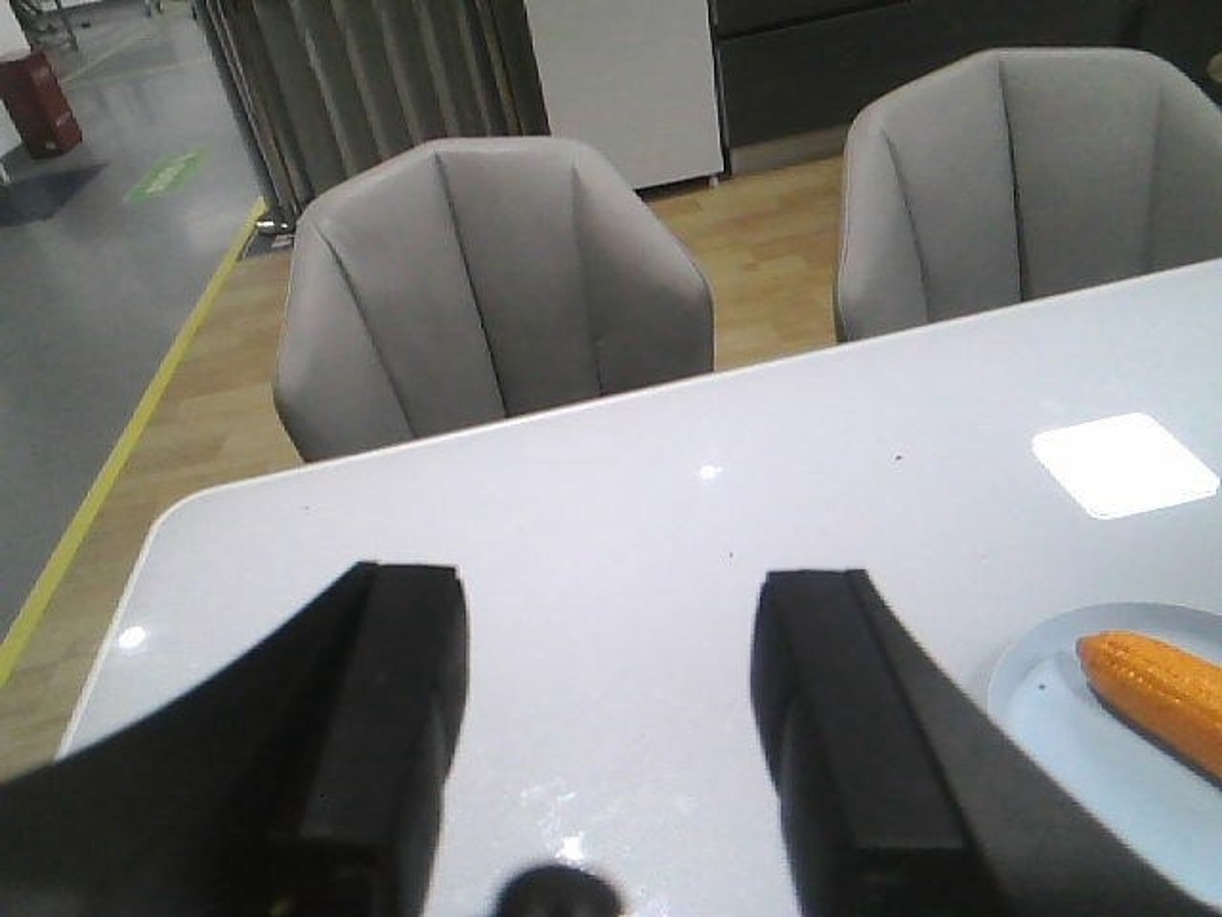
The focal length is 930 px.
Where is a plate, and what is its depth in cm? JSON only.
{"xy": [1156, 803], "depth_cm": 47.8}
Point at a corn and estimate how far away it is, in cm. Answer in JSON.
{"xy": [1159, 686], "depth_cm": 49.4}
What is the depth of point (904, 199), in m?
1.02
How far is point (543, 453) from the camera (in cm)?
83.5
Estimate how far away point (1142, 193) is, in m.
1.01
